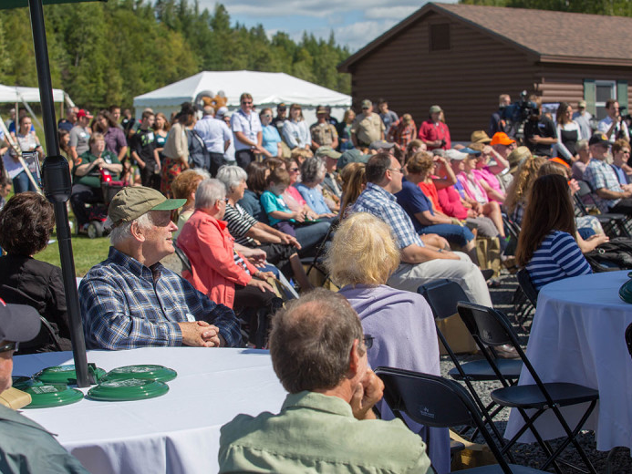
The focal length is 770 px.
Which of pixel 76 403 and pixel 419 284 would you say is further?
pixel 419 284

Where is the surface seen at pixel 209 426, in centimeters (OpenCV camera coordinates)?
(-32, 56, 228)

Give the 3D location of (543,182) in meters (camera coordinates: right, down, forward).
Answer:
(1.47, -0.35, 5.03)

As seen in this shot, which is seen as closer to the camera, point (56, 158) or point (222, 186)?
point (56, 158)

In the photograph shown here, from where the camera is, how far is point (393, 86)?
87.6 feet

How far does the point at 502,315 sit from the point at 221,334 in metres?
1.41

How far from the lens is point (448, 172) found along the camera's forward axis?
8985 millimetres

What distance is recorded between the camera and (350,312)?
2.03 meters

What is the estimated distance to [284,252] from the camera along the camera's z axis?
24.7 feet

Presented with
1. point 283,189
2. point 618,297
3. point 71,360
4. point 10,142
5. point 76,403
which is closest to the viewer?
point 76,403

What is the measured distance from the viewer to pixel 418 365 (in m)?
3.41

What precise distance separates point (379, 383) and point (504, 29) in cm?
2450

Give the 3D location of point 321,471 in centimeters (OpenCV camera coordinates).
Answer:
(1, 54, 178)

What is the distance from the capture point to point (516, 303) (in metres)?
7.21

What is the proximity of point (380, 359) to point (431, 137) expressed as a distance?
49.4 ft

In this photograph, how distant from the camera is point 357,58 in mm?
27494

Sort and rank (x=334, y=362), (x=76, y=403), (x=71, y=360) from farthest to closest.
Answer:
(x=71, y=360) → (x=76, y=403) → (x=334, y=362)

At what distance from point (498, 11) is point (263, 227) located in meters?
23.1

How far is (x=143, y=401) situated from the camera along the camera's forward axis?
253cm

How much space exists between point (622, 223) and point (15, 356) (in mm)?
8547

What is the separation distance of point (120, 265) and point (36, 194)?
832 millimetres

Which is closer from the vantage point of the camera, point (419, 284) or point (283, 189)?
point (419, 284)

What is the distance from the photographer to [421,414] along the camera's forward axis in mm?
2678
